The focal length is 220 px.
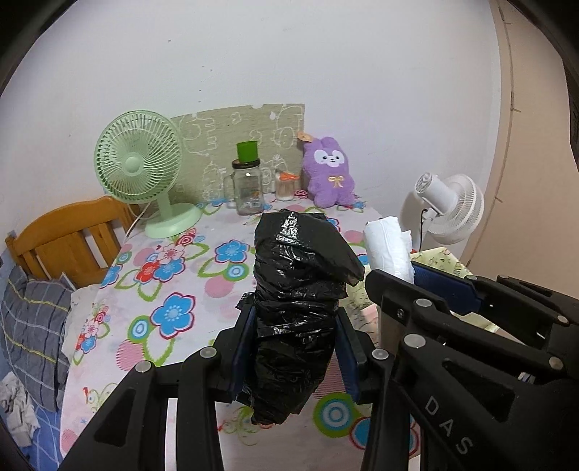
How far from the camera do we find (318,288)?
0.101 metres

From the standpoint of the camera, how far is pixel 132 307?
1.051ft

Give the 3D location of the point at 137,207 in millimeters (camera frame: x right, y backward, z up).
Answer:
(-507, -593, 149)

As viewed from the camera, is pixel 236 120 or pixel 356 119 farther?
pixel 356 119

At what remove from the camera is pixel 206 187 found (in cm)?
63.8

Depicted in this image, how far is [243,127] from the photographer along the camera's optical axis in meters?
0.560

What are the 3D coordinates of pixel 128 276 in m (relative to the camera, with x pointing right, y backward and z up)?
(-0.353, -0.385, -0.050)

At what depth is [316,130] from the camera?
0.608m

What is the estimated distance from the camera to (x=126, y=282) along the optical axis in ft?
1.211

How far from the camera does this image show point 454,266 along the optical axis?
265mm

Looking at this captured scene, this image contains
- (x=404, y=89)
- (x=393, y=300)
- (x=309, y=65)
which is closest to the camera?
(x=393, y=300)

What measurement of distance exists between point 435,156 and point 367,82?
0.437 meters

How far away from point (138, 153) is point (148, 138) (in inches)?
1.45

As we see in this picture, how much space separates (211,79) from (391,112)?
22.98 inches

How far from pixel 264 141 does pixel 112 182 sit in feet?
1.426

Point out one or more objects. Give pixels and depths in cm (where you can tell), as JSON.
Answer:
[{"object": "flowered table", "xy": [173, 275], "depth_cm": 39.3}, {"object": "green fan", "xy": [139, 170], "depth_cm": 35.3}, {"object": "white roll", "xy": [385, 246], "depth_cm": 12.9}, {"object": "crumpled black plastic bag roll", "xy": [297, 290], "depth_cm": 9.8}, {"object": "purple plush rabbit", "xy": [329, 172], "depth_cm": 57.4}, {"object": "wooden chair", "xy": [65, 238]}]

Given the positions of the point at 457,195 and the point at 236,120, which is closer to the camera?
the point at 236,120

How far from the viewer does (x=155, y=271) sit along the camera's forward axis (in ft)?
1.317
